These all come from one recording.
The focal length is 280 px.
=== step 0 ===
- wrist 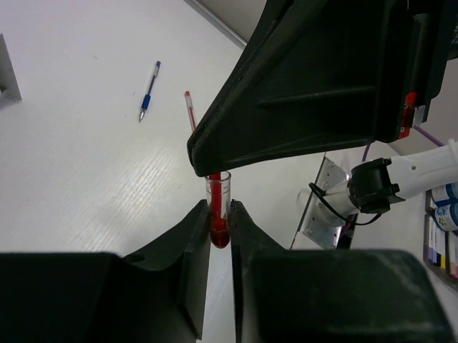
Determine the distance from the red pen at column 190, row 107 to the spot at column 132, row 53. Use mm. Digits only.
147
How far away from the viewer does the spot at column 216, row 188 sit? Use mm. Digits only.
118
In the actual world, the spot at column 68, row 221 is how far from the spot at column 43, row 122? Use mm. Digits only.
152
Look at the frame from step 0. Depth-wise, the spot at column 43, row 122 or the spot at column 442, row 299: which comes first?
spot at column 43, row 122
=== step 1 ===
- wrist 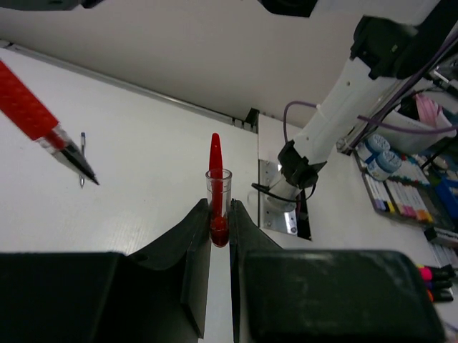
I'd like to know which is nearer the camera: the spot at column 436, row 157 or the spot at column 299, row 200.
spot at column 299, row 200
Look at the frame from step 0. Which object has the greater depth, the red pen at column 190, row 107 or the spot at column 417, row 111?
red pen at column 190, row 107
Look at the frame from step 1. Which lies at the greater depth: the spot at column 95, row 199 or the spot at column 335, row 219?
spot at column 335, row 219
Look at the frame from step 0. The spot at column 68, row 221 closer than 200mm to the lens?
No
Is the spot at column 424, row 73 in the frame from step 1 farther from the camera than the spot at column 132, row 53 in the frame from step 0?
Yes
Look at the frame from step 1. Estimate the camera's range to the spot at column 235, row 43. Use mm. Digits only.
724
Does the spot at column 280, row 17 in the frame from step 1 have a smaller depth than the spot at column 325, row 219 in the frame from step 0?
No
